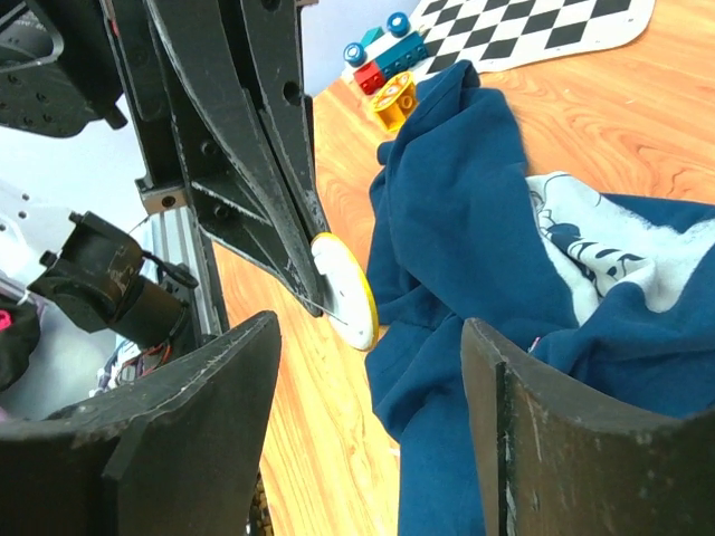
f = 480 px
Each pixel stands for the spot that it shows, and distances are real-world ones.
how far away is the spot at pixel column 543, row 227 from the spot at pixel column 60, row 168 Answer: 26.8 in.
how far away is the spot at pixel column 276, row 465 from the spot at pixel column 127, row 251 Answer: 9.8 in.
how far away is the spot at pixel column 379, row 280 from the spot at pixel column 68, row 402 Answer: 16.5 in.
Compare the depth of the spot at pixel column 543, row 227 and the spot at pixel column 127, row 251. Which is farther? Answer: The spot at pixel column 127, row 251.
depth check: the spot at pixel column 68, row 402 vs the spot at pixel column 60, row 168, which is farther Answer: The spot at pixel column 60, row 168.
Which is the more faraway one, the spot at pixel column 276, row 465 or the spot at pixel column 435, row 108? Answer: The spot at pixel column 435, row 108.
